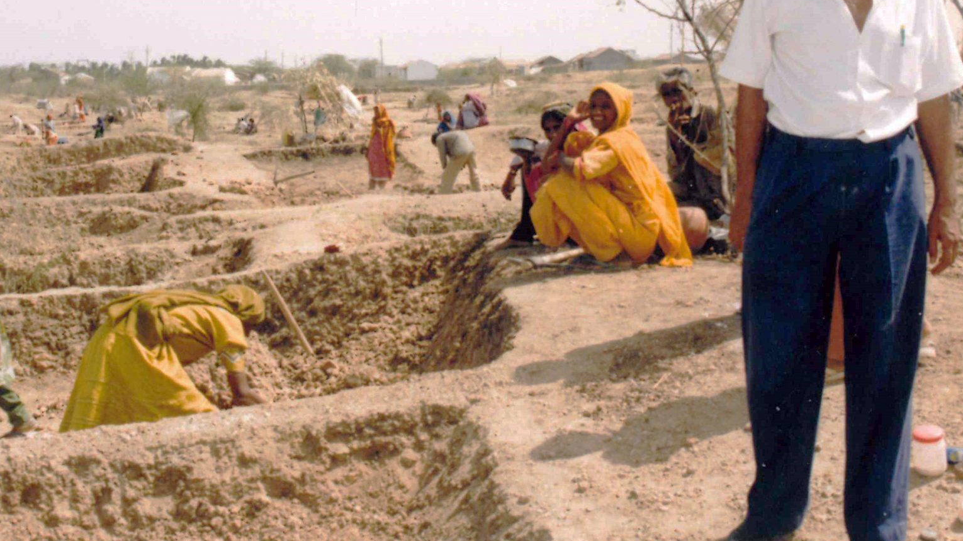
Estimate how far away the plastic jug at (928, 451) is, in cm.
267.4
